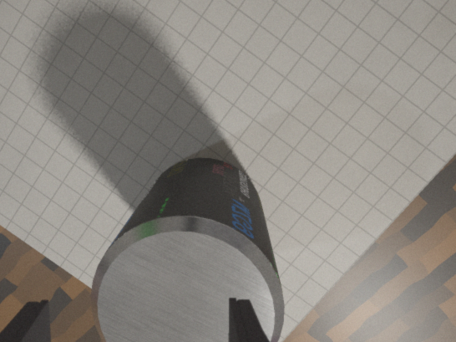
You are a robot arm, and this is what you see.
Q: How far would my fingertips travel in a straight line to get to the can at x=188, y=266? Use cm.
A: 5.7
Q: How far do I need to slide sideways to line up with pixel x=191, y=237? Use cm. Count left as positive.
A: -1.2
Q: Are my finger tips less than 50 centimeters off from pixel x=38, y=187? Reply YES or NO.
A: YES
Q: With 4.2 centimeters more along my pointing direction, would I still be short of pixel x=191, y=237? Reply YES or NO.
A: YES
